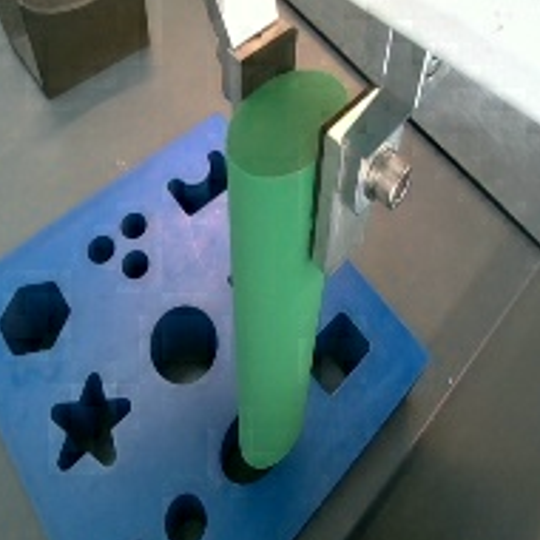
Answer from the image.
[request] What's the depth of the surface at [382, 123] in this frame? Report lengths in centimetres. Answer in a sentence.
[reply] The range from the camera to the surface at [382, 123] is 11.0 cm.
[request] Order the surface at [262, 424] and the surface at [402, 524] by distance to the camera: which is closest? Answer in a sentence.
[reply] Looking at the surface at [262, 424] and the surface at [402, 524], the camera sits closer to the surface at [262, 424].
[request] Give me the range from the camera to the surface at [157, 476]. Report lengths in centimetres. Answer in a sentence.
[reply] Relative to the camera, the surface at [157, 476] sits at a depth of 24.7 cm.
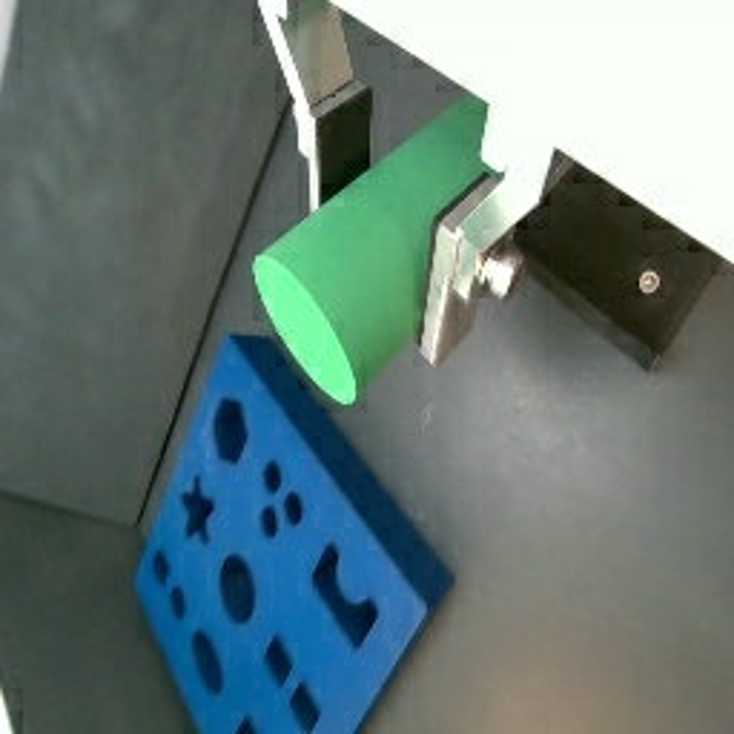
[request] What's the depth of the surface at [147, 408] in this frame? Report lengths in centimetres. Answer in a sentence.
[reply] The range from the camera to the surface at [147, 408] is 47.8 cm.
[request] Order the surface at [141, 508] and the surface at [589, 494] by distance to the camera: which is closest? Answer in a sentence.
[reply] Looking at the surface at [141, 508] and the surface at [589, 494], the camera sits closer to the surface at [589, 494].
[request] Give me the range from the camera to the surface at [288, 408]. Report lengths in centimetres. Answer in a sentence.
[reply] Relative to the camera, the surface at [288, 408] sits at a depth of 34.9 cm.
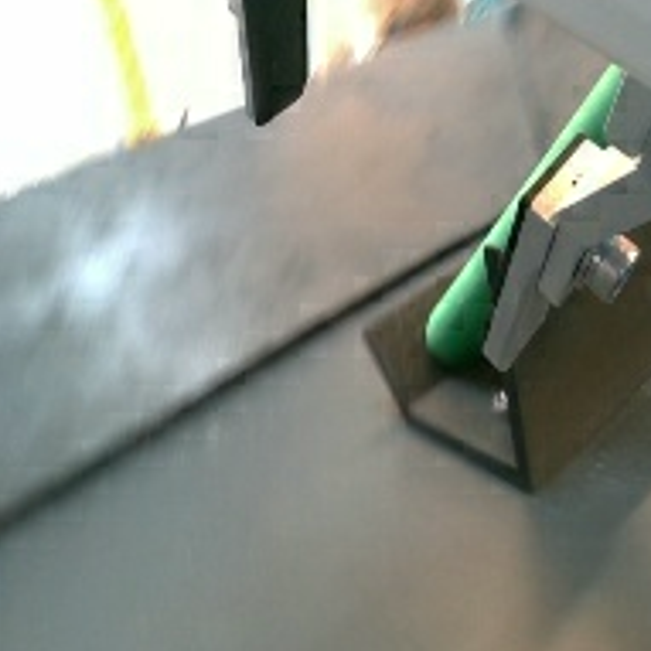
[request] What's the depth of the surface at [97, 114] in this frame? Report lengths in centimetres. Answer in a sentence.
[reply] The range from the camera to the surface at [97, 114] is 77.7 cm.
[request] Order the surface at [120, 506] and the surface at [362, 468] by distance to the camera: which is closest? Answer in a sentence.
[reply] Looking at the surface at [120, 506] and the surface at [362, 468], the camera sits closer to the surface at [362, 468].
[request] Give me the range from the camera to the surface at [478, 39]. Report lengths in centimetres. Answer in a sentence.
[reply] Relative to the camera, the surface at [478, 39] sits at a depth of 60.4 cm.
